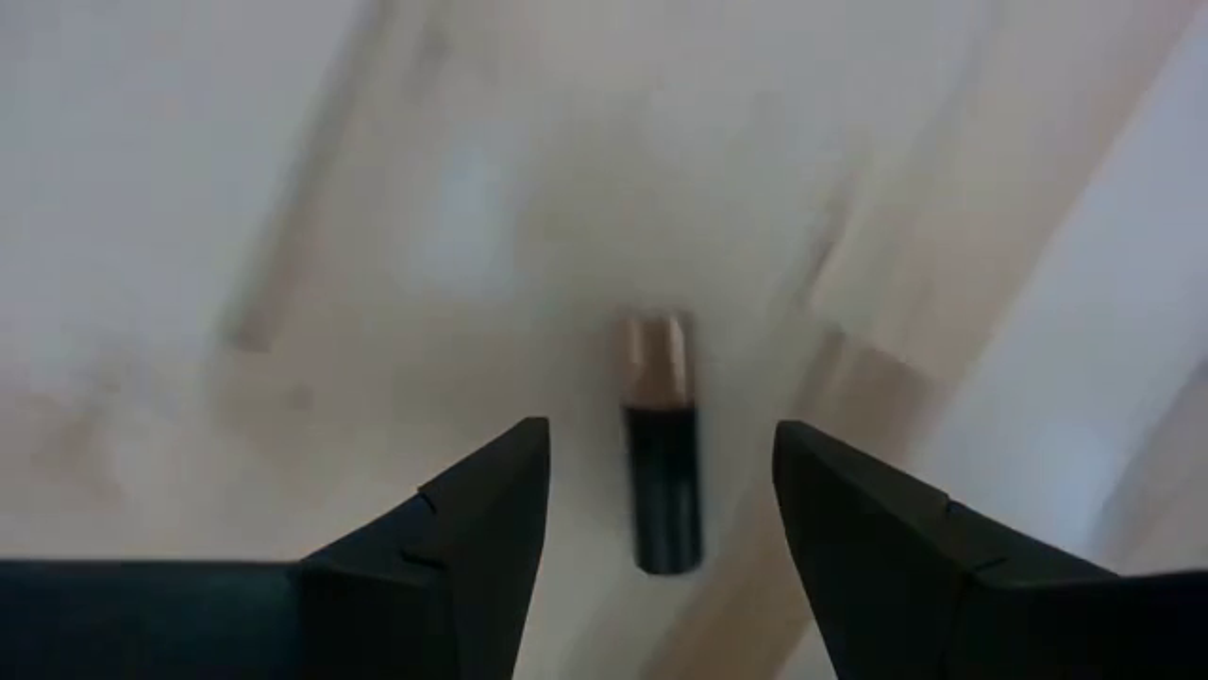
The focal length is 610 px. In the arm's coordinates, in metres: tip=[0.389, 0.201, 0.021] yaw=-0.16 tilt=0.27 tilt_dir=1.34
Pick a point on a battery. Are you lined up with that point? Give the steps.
Battery: at (663, 454)
Going straight down, the gripper lands at: (660, 437)
Offset right in the image ≈ 0.000 m
Offset up in the image ≈ -0.003 m
Image right, in the arm's axes = (cos(yaw), sin(yaw)) = (cos(-0.16), sin(-0.16)) = (0.987, -0.159)
Image up, in the arm's axes = (-sin(yaw), cos(yaw)) = (0.159, 0.987)
Move = offset right · image right + offset up · image up = 0.000 · (0.987, -0.159) + (-0.003) · (0.159, 0.987) = (0.000, -0.003) m
Target = tip + move = (0.389, 0.201) + (0.000, -0.003) = (0.389, 0.198) m
Length of the move = √(0.000² + (-0.003)²) = 0.003 m
Lined up (within 0.02 m)? 0.003 < 0.02, so yes
